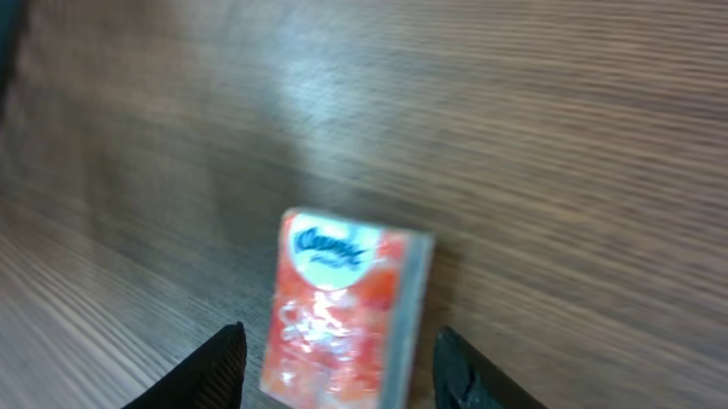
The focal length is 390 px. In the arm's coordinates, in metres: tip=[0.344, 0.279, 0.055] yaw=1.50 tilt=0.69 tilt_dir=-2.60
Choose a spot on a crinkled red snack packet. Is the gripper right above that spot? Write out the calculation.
Crinkled red snack packet: pixel (351, 262)
Spot straight below the gripper: (387, 319)
Offset right in the image: about -0.012 m
Offset up in the image: about 0.018 m
Image right, in the arm's axes = (cos(yaw), sin(yaw)) = (cos(1.50), sin(1.50)) = (0.071, 0.997)
Image up, in the arm's axes = (-sin(yaw), cos(yaw)) = (-0.997, 0.071)
Move = offset right * image right + offset up * image up = -0.012 * (0.071, 0.997) + 0.018 * (-0.997, 0.071) = (-0.019, -0.011) m
Goal = tip + move = (0.344, 0.279) + (-0.019, -0.011) = (0.325, 0.268) m
Distance to move = sqrt((-0.019)^2 + (-0.011)^2) = 0.022 m
Lined up (within 0.02 m)? 0.022 >= 0.02, so no
